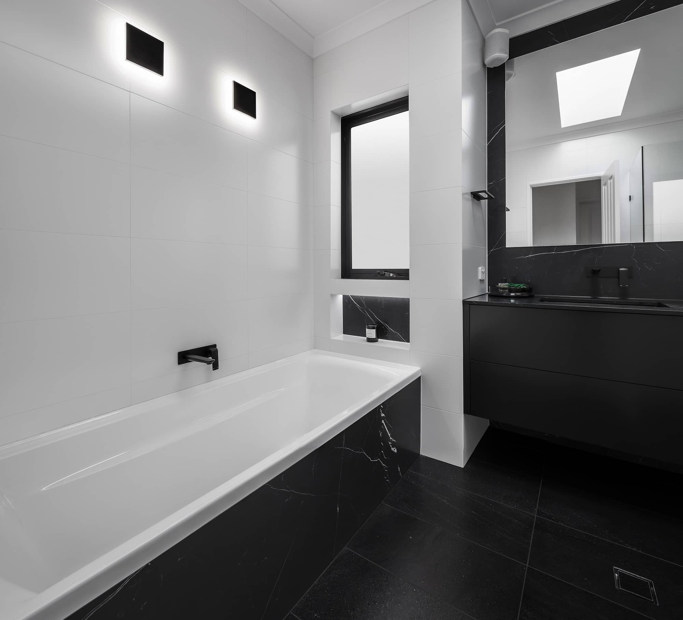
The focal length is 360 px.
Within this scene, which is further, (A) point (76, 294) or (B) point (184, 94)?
(B) point (184, 94)

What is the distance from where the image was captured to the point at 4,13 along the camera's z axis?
119cm

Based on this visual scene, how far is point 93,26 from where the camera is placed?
1393 mm

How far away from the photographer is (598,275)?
2.04m

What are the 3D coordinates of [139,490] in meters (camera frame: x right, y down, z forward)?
(-0.79, 0.70, 1.41)

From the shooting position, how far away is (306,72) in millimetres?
2494

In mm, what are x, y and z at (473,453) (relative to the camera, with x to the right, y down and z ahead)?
(798, 865, 2180)

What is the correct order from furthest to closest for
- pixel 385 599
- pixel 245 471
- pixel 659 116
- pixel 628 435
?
pixel 659 116, pixel 628 435, pixel 385 599, pixel 245 471

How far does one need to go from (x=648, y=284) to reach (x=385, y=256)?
58.7 inches

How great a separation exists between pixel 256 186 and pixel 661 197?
2172 millimetres

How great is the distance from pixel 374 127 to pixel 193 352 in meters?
1.94

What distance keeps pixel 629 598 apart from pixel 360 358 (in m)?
1.57

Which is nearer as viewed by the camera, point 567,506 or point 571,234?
point 567,506

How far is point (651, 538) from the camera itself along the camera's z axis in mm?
1468

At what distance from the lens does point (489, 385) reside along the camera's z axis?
75.7 inches

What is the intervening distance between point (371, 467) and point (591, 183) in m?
1.98

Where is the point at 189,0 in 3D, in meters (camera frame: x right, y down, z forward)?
(-0.72, -1.47, 1.72)

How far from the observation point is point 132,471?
143 centimetres

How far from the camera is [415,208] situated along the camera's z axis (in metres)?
2.11

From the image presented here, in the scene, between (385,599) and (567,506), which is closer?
(385,599)

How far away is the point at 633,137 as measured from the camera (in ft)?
6.37

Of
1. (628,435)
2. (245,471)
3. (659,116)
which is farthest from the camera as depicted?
(659,116)

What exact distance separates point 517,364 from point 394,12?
84.1 inches
